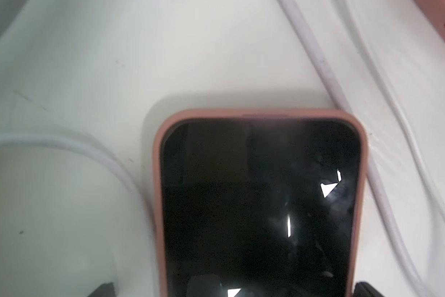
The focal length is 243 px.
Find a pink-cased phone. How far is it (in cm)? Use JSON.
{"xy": [257, 240], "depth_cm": 8.8}
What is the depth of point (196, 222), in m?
0.085
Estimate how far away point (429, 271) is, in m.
0.109
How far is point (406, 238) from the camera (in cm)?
10.5
